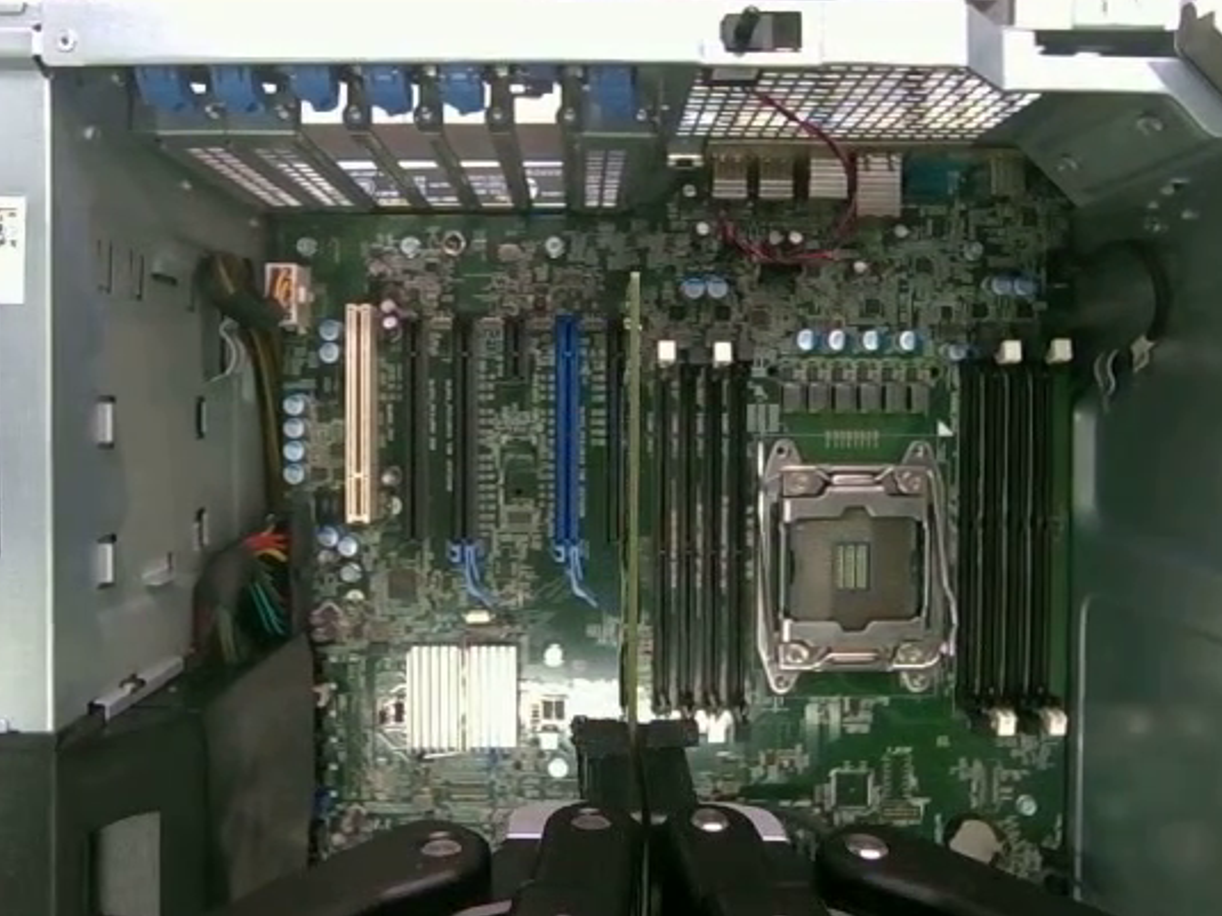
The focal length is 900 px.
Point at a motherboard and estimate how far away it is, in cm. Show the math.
Pixel: (789, 471)
Edge pixels: (318, 525), (1062, 514)
Apparent size = √((1062 - 318)² + (525 - 514)²) = 744 px
Real size ≈ 30.1 cm
Depth = focal length × real size / apparent size = 900 × 30.1 / 744 = 36.4 cm
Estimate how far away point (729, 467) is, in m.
0.36
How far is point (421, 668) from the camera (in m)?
0.36
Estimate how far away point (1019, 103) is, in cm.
28.7
